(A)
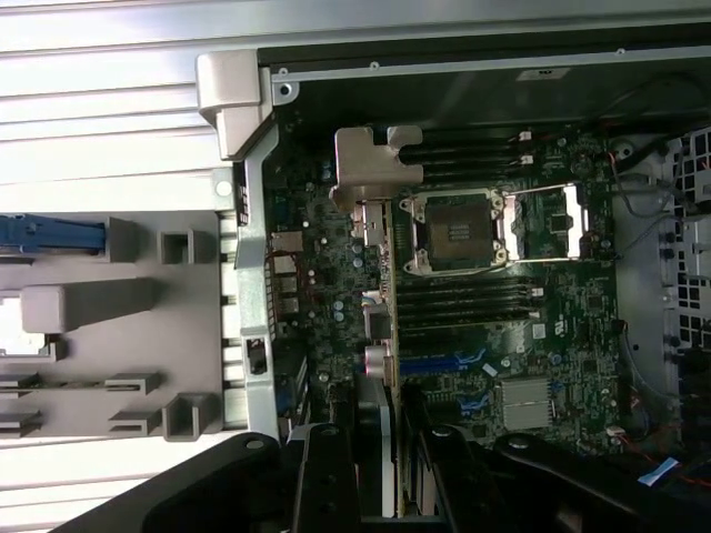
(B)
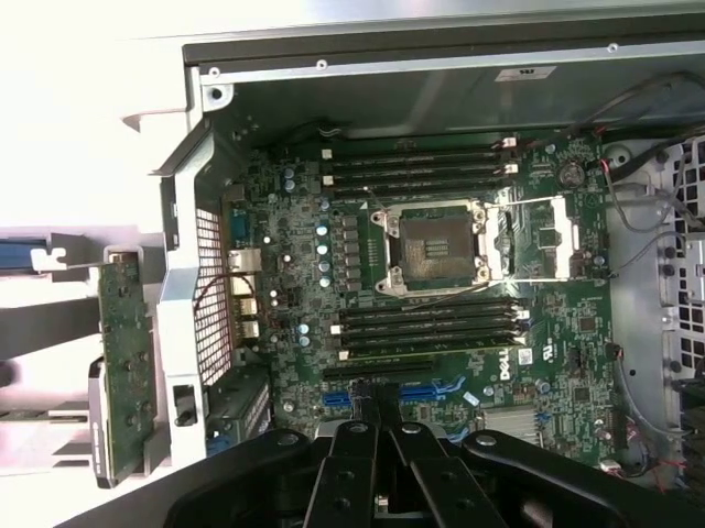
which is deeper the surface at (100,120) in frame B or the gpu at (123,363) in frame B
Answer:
The surface at (100,120) in frame B.
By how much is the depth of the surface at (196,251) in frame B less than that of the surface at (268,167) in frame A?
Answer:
5.4 cm.
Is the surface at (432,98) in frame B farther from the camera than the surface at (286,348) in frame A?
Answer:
No.
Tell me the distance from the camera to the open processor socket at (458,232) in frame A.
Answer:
38.6 cm.
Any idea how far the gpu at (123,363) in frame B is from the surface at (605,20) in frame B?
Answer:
35.2 cm.
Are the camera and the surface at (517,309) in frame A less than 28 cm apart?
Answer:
No.
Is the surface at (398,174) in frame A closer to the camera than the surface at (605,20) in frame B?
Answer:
Yes.
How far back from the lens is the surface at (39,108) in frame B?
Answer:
36.3 cm.
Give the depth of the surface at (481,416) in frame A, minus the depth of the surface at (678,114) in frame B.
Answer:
7.4 cm.
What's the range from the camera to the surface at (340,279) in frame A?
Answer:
38.6 cm.
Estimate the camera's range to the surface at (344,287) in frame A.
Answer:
38.6 cm.
